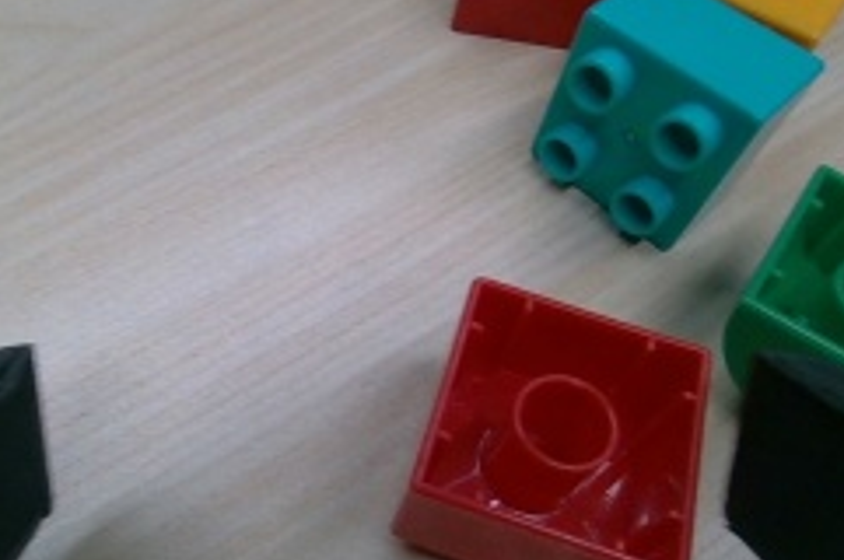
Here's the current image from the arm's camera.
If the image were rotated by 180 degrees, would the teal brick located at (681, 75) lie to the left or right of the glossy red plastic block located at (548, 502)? left
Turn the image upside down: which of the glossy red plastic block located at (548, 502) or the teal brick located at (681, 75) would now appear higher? the glossy red plastic block
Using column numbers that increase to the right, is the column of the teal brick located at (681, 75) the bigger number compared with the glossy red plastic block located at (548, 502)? yes
